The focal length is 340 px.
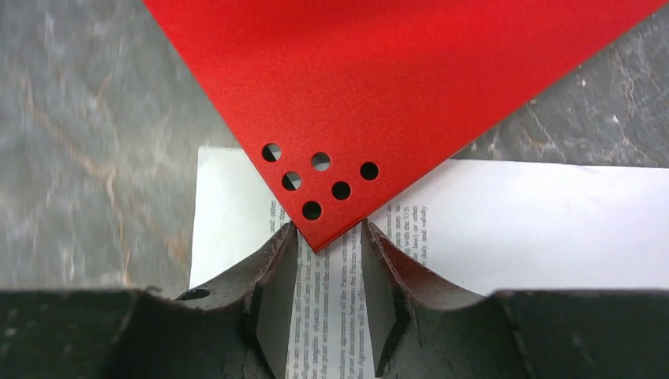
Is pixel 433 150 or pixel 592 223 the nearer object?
pixel 433 150

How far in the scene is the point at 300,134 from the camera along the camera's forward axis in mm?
148

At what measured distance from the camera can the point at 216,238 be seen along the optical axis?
0.156 m

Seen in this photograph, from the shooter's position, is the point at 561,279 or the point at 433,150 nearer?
the point at 433,150

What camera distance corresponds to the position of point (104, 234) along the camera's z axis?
5.98 inches

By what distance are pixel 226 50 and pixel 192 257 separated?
9.4 centimetres

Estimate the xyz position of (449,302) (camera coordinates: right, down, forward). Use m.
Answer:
(0.022, 0.021, 0.065)

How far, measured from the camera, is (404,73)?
154 mm

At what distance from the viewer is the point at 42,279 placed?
5.81 inches

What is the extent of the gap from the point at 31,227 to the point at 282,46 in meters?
0.137

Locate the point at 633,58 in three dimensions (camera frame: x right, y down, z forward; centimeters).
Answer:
(16.8, -7.4, 18.9)

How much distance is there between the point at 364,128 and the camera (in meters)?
0.150

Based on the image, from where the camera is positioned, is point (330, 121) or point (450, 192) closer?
point (330, 121)

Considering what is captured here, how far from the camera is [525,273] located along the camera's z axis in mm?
170

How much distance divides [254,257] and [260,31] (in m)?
0.105

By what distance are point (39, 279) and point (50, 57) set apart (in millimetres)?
101

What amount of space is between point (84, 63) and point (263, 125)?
92 mm

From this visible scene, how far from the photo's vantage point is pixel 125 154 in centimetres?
15.6

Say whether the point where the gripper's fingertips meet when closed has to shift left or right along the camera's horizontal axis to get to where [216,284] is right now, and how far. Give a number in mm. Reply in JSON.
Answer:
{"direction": "left", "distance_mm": 26}

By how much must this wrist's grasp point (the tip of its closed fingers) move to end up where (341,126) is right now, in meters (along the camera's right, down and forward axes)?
(0.005, -0.045, 0.000)

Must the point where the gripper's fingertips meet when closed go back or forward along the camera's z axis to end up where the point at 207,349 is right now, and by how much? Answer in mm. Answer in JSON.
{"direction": "back", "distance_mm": 99}

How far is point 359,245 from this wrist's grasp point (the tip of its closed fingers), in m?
0.022

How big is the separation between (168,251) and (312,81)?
10.0 centimetres

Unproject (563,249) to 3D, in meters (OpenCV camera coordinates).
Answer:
(0.118, 0.030, 0.173)

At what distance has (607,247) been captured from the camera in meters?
0.176
